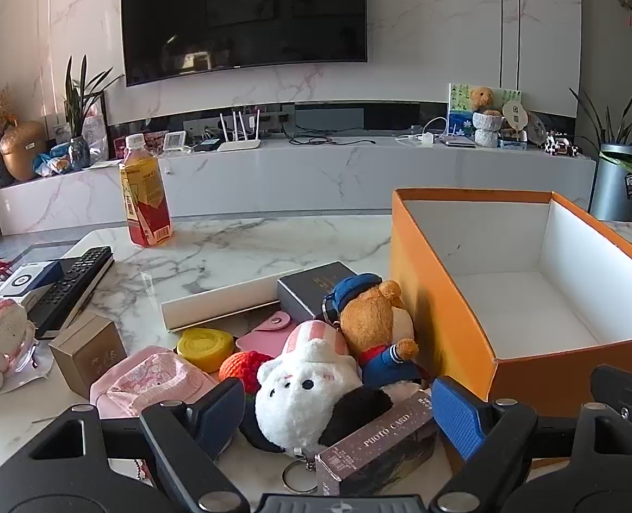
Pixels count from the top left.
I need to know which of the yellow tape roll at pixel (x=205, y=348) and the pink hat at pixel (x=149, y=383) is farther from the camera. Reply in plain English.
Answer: The yellow tape roll is further.
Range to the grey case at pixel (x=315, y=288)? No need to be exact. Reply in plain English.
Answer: Estimated at 38 cm.
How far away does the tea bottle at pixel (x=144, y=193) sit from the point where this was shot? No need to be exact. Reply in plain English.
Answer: 58 cm or so.
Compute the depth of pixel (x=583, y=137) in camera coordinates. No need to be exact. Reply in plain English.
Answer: Approximately 209 cm.
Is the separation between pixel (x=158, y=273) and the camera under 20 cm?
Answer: no
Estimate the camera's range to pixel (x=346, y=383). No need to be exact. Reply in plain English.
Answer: Close to 26 cm.
